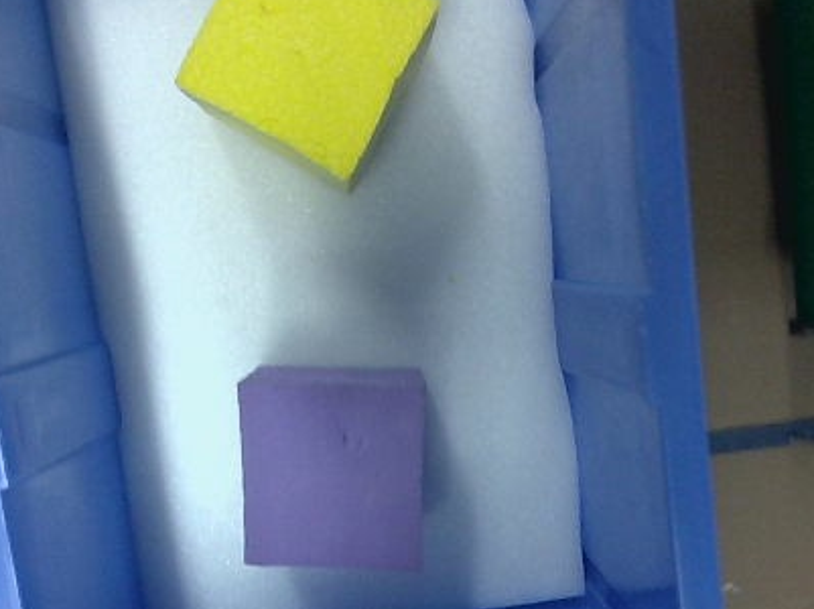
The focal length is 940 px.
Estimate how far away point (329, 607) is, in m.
0.362
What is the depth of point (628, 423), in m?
0.275
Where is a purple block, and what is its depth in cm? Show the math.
Position in the image: (331, 433)
Endpoints: (244, 466), (421, 470)
Size in the image = √((421 − 244)² + (470 − 466)²) = 177 px
Actual size ≈ 5.6 cm
Distance from the camera = focal length × actual size ÷ size in the image = 940 × 5.6 ÷ 177 = 29.7 cm
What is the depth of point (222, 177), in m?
0.343
